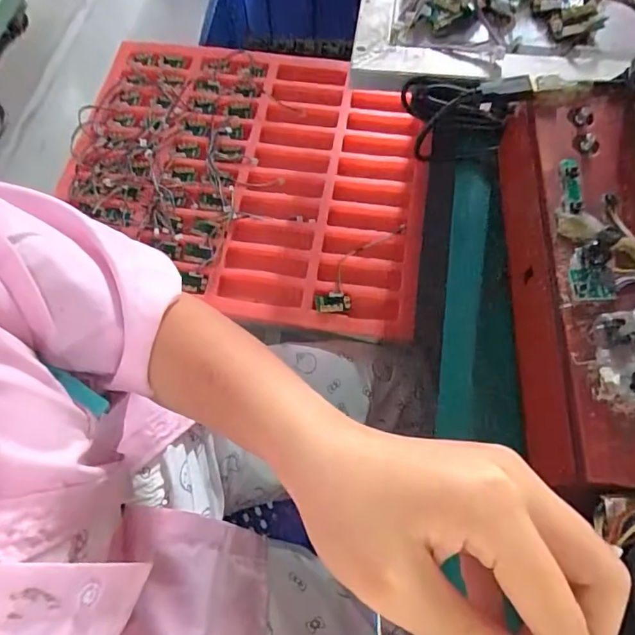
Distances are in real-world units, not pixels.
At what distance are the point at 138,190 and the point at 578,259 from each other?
55.4 centimetres

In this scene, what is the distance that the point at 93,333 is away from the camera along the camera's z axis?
0.280 meters

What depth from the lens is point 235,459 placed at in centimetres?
49.3

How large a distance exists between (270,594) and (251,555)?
0.126 feet

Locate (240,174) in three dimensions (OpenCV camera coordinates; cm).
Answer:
(-10.3, -19.2, 66.4)

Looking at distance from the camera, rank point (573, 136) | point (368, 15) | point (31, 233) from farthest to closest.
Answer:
point (368, 15) → point (573, 136) → point (31, 233)

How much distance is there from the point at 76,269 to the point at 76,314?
26 millimetres

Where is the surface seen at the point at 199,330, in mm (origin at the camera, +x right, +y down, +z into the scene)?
(-69, 8, 290)

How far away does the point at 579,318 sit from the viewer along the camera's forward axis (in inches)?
10.14

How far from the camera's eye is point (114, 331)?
0.286 metres

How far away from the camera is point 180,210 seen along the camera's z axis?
63.9cm

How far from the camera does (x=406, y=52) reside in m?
0.406

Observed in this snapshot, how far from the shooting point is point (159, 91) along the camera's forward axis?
28.18 inches

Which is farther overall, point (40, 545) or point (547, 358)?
point (547, 358)

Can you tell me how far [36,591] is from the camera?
215mm

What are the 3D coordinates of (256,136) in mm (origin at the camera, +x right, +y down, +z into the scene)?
(-85, -254, 694)

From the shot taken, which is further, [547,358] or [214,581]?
[214,581]

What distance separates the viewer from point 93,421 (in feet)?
0.938

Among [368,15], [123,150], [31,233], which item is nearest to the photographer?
[31,233]

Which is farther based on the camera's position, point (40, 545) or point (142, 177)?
point (142, 177)

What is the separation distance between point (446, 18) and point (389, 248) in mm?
254

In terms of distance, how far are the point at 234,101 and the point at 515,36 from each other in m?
0.408

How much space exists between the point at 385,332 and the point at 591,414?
1.177 ft
